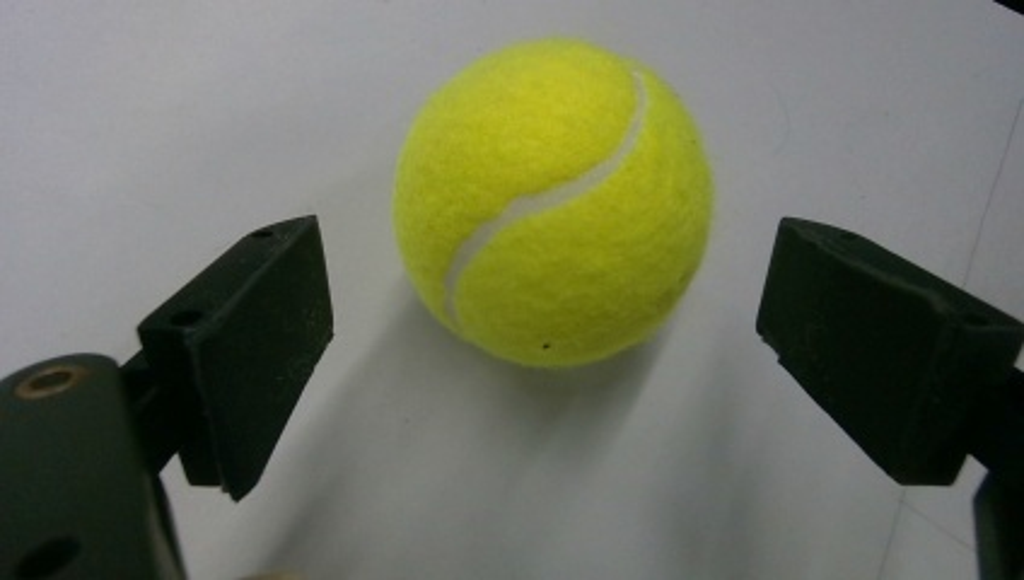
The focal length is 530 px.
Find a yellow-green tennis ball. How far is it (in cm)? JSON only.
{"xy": [551, 184], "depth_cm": 8.4}
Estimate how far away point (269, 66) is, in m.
0.166
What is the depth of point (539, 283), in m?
0.087
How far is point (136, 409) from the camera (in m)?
0.061
